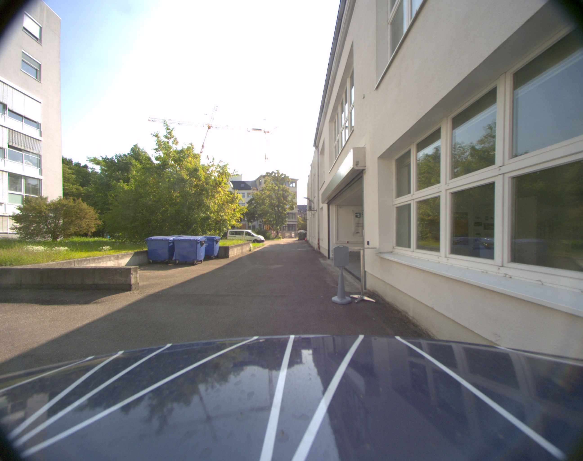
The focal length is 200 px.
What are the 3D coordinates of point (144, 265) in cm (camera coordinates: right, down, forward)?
(-693, 154, 957)

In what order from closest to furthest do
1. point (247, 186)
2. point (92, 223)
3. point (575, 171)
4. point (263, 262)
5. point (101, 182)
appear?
point (575, 171), point (263, 262), point (92, 223), point (101, 182), point (247, 186)

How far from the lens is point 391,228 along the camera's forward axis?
4419 mm

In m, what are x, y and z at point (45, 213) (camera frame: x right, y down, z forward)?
(-15.19, -1.21, 12.60)

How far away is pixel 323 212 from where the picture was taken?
533 inches

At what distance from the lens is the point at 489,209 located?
5.16 meters

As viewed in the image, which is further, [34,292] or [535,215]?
[34,292]

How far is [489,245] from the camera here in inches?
204

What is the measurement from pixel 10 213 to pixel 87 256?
13145 mm

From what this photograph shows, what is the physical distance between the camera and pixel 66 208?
13.6m

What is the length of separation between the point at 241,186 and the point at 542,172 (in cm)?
7903

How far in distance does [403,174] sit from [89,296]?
7731mm

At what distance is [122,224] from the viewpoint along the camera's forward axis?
41.7ft

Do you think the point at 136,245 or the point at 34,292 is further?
the point at 136,245

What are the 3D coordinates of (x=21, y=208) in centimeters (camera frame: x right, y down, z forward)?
(-2006, -181, 1515)

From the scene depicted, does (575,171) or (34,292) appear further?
(34,292)

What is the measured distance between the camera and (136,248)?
10.9 m

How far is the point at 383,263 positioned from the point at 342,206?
280 inches

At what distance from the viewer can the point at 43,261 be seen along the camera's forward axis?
6075mm

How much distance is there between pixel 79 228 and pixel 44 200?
2.78 meters

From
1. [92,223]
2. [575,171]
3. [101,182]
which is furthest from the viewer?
[101,182]

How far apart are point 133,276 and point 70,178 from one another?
36.2m

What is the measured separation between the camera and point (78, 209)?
14108 mm
